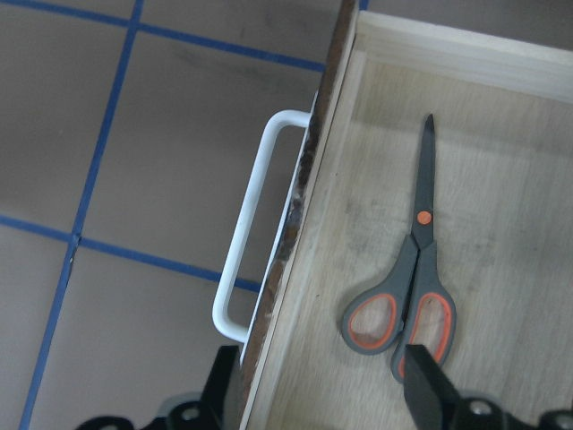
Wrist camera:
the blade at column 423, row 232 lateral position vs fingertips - 9 cm to the right
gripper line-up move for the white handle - 1 cm to the left and 11 cm up
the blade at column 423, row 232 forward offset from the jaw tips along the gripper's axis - 15 cm
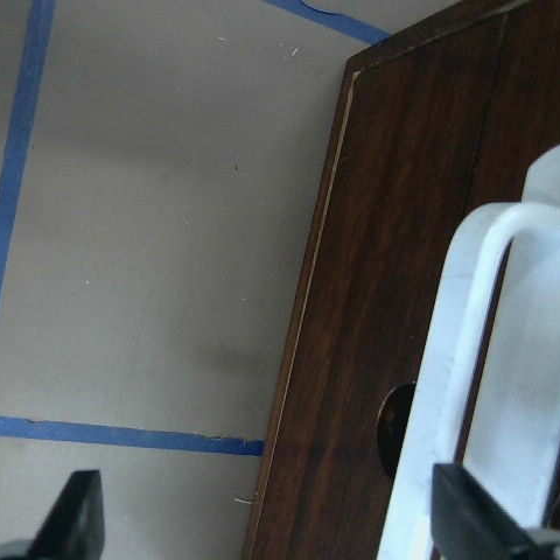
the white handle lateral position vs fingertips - 8 cm to the right
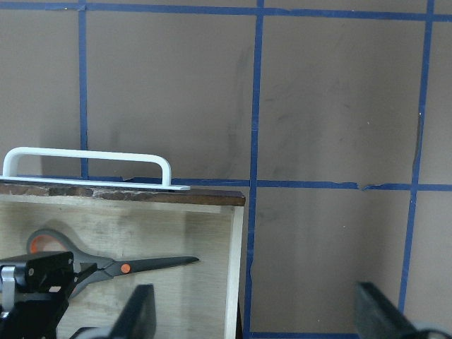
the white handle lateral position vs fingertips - 23 cm to the left
